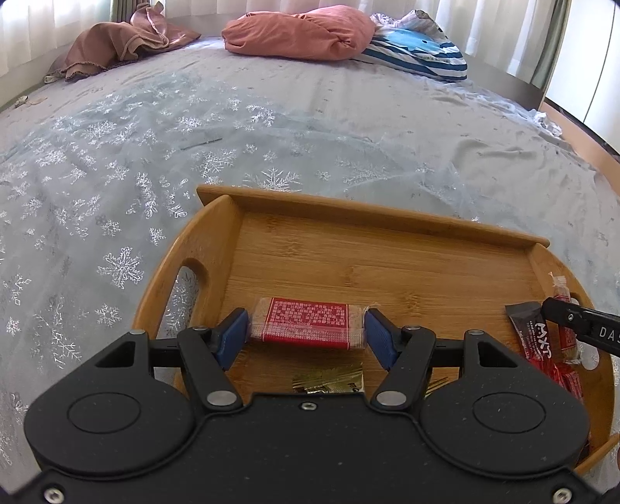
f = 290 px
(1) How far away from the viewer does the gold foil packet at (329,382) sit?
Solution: approx. 13.9 centimeters
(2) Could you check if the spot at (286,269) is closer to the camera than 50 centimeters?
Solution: yes
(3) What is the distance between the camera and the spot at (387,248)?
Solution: approx. 22.9 centimeters
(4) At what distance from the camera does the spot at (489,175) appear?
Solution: approx. 38.7 centimeters
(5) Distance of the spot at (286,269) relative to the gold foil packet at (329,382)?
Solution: approx. 8.7 centimeters
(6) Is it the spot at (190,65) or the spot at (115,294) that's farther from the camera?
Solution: the spot at (190,65)
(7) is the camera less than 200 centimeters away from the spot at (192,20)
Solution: yes
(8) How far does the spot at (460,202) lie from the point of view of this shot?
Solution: approx. 30.3 centimeters
